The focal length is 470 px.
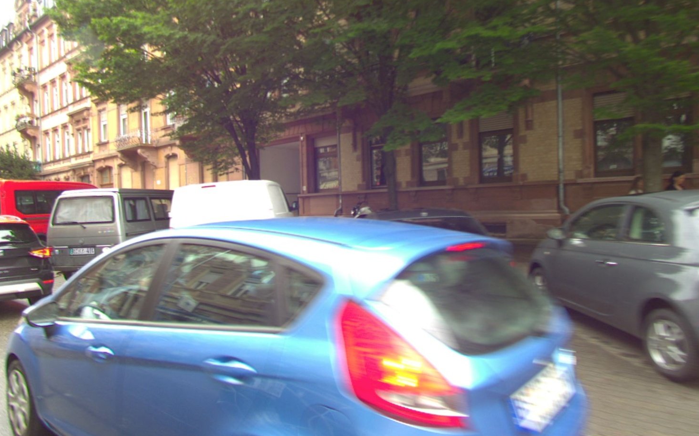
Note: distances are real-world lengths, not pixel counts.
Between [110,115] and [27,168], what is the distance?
10844mm

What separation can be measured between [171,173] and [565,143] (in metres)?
19.5

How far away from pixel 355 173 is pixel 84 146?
23.9 metres

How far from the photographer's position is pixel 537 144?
12992 millimetres

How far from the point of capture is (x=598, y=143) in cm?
1250

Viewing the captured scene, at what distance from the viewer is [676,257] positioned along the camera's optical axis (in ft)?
13.2

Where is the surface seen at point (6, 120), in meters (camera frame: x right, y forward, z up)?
(-32.37, 42.53, 8.96)

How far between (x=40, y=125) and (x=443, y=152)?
34334mm

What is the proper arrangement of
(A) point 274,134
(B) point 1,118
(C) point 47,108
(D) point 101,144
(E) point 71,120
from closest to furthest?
(A) point 274,134 < (D) point 101,144 < (E) point 71,120 < (C) point 47,108 < (B) point 1,118

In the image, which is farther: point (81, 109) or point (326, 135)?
point (81, 109)

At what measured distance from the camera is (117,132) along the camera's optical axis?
28.2m

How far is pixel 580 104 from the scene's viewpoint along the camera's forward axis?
40.6 ft

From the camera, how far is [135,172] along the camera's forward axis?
27.0m

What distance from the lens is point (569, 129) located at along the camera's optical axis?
12594mm

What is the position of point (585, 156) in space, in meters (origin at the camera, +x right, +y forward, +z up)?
(5.93, 12.41, 1.51)

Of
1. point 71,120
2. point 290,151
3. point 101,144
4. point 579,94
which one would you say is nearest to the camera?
point 579,94

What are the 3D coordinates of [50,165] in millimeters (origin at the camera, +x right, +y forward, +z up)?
(-23297, 35386, 3977)

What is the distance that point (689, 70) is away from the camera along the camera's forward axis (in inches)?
267

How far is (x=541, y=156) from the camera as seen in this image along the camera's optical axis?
12.9 metres

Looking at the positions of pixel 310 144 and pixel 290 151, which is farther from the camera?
pixel 290 151

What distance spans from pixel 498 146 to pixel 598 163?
6.74 meters

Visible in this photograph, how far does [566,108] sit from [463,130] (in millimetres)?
2753

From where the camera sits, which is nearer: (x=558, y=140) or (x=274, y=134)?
(x=558, y=140)
